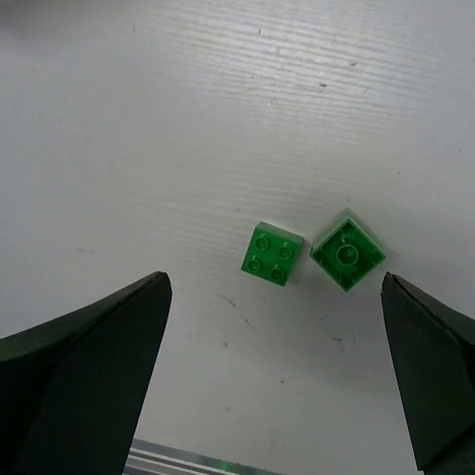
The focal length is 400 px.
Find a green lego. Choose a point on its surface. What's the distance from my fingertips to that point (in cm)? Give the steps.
Where the fingertips would meet: at (275, 281), depth: about 14.9 cm
Green lego: at (275, 247), depth: about 25.6 cm
Forward = object depth - fingertip depth = 25.6 - 14.9 = 10.7 cm
Right of the fingertips: about -0.5 cm
Down from the fingertips: about -1.0 cm
Distance = sqrt(forward^2 + right^2 + down^2) = sqrt(10.7^2 + (-0.5)^2 + (-1.0)^2) = 10.8 cm
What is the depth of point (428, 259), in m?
0.266
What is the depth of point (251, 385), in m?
0.304
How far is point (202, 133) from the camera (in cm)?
26.3
